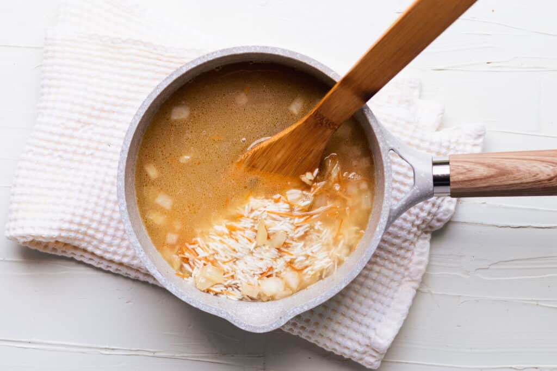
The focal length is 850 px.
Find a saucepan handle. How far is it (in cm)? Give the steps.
Position in the image: (419, 177)
Opposite edges: (410, 146), (411, 207)
Apparent size = √((411 − 410)² + (207 − 146)²) = 61 px
Physical size ≈ 4.1 cm
Depth = focal length × physical size ÷ apparent size = 850 × 4.1 ÷ 61 = 57.1 cm
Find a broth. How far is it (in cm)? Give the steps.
Position in the image: (246, 201)
Opposite edges: (168, 99), (330, 273)
Apparent size = √((330 − 168)² + (273 − 99)²) = 238 px
Physical size ≈ 17.3 cm
Depth = focal length × physical size ÷ apparent size = 850 × 17.3 ÷ 238 = 61.8 cm
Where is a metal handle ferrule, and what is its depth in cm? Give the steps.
Position in the image: (441, 176)
Opposite edges: (440, 157), (442, 195)
Apparent size = √((442 − 440)² + (195 − 157)²) = 38 px
Physical size ≈ 2.6 cm
Depth = focal length × physical size ÷ apparent size = 850 × 2.6 ÷ 38 = 58.2 cm
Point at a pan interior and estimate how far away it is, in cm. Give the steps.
Position in the image: (230, 307)
Opposite edges: (199, 61), (292, 314)
Apparent size = √((292 − 199)² + (314 − 61)²) = 270 px
Physical size ≈ 19.1 cm
Depth = focal length × physical size ÷ apparent size = 850 × 19.1 ÷ 270 = 60.1 cm
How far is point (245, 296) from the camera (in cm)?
61.3
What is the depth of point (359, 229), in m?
0.618
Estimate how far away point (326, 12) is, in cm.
69.5
